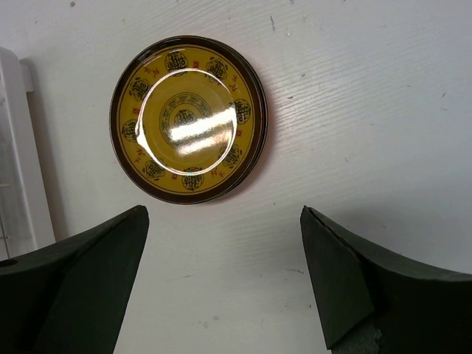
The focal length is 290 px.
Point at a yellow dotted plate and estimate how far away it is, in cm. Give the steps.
Position in the image: (189, 122)
Endpoints: (188, 36), (188, 203)
Span in the image = 203 - 36 = 167 px
Actual span ~ 15.2 cm
Depth = focal length * actual span / span in the image = 290 * 15.2 / 167 = 26.4 cm
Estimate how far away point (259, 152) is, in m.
0.25
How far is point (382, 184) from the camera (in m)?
0.25
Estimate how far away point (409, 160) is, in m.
0.24
